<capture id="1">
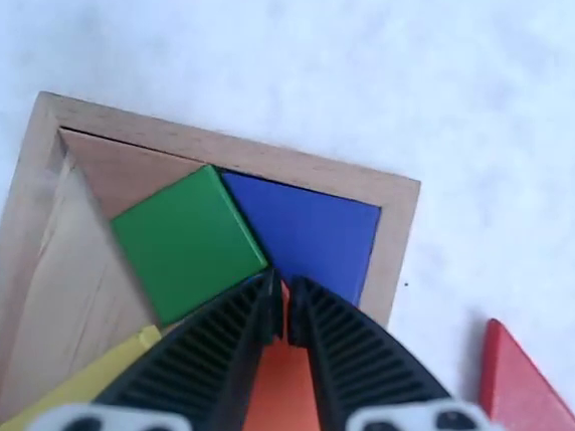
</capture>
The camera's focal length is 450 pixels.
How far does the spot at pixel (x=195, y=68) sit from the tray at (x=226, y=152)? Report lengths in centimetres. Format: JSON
{"value_cm": 3.3}
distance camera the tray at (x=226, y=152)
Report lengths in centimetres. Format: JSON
{"value_cm": 13.5}
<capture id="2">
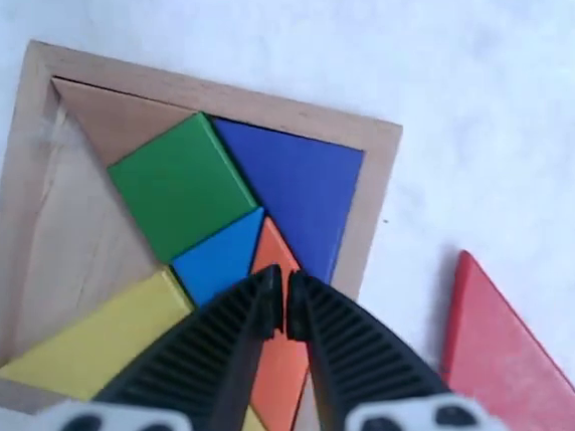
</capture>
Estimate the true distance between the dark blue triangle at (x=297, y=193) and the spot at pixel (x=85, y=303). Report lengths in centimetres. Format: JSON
{"value_cm": 8.2}
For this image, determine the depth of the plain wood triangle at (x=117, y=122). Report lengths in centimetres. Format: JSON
{"value_cm": 14.3}
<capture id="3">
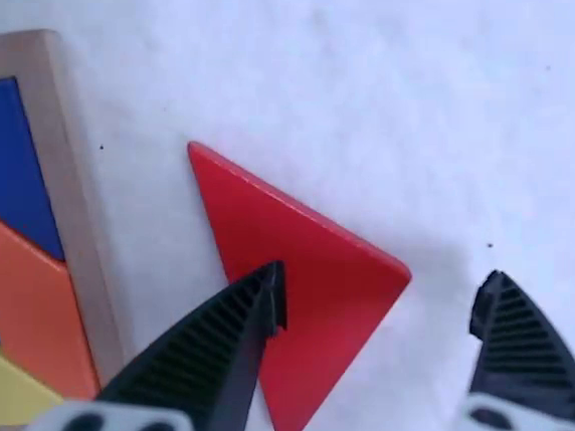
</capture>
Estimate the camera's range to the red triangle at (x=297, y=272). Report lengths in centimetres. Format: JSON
{"value_cm": 12.7}
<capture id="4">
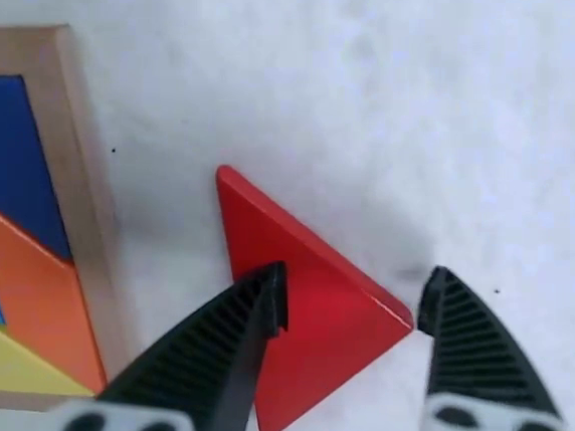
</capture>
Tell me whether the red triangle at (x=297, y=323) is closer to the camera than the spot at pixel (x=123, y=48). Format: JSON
{"value": false}
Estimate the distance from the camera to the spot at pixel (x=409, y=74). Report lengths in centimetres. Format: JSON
{"value_cm": 10.2}
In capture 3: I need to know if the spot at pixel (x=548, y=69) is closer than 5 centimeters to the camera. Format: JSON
{"value": false}
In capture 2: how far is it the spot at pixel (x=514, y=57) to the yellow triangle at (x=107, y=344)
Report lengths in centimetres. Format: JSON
{"value_cm": 15.9}
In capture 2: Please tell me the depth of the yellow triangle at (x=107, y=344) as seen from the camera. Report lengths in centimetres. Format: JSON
{"value_cm": 15.0}
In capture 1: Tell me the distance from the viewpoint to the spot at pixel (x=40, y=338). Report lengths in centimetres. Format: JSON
{"value_cm": 14.6}
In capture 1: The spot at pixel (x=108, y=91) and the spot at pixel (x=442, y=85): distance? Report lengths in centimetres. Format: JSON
{"value_cm": 10.6}
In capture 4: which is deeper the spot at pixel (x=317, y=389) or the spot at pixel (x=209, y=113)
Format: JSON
{"value": "spot at pixel (x=317, y=389)"}
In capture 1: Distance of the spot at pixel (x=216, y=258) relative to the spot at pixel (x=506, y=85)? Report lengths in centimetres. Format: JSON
{"value_cm": 10.2}
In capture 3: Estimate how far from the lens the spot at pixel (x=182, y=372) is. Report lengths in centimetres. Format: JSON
{"value_cm": 8.9}
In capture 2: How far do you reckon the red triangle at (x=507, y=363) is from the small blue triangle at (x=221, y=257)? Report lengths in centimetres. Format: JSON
{"value_cm": 9.5}
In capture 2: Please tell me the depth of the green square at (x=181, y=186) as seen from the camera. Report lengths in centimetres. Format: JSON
{"value_cm": 14.2}
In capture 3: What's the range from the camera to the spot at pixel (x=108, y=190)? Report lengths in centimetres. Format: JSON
{"value_cm": 12.9}
